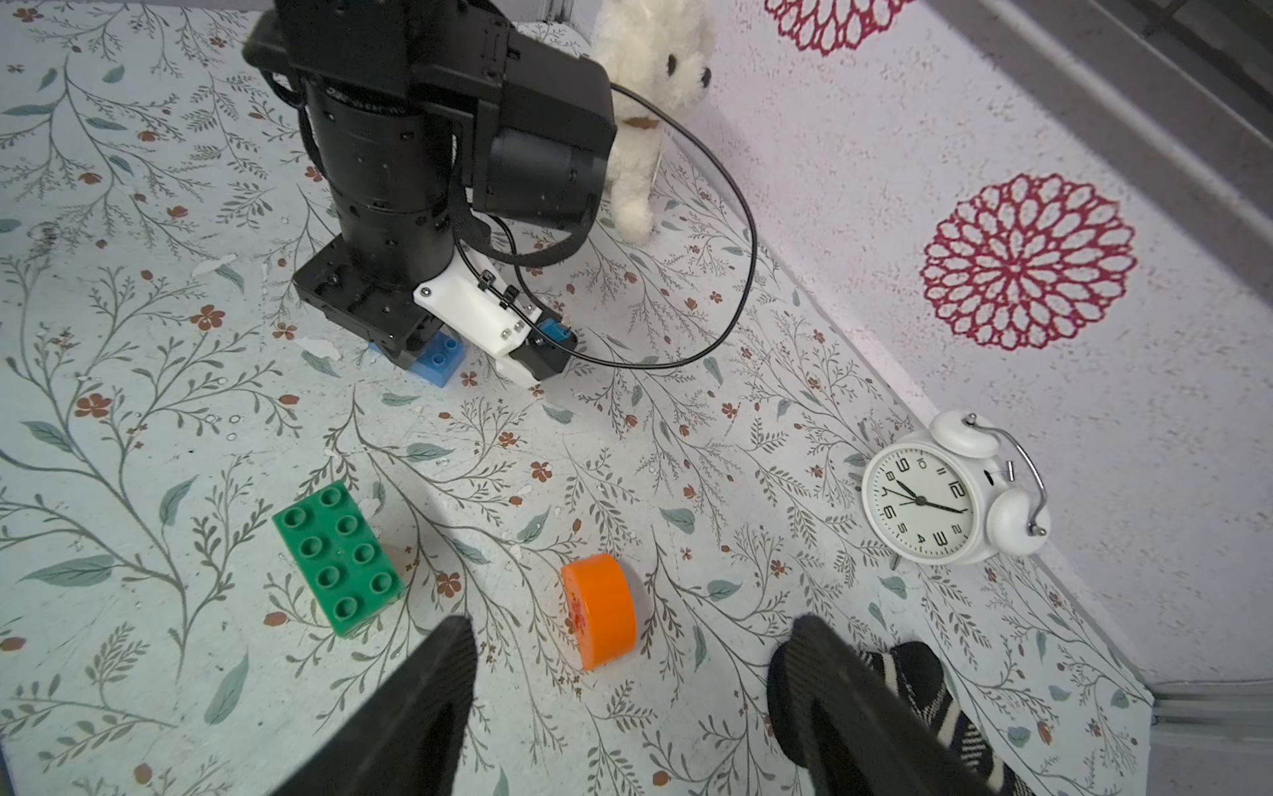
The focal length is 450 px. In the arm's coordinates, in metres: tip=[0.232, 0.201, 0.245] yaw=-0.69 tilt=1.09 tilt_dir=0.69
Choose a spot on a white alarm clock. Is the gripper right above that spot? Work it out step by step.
White alarm clock: at (943, 499)
Where the gripper would land: (506, 689)
Offset right in the image ≈ 0.343 m
Offset up in the image ≈ 0.135 m
Image right, in the arm's axes = (cos(yaw), sin(yaw)) = (cos(-0.69), sin(-0.69)) = (0.771, -0.637)
Image up, in the arm's axes = (-sin(yaw), cos(yaw)) = (0.637, 0.771)
Move = offset right × image right + offset up × image up = 0.343 × (0.771, -0.637) + 0.135 × (0.637, 0.771) = (0.350, -0.114) m
New position = tip + move = (0.232, 0.201) + (0.350, -0.114) = (0.582, 0.087) m
Length of the move = √(0.350² + (-0.114)²) = 0.368 m
Lined up (within 0.02 m)? 0.368 ≥ 0.02, so no
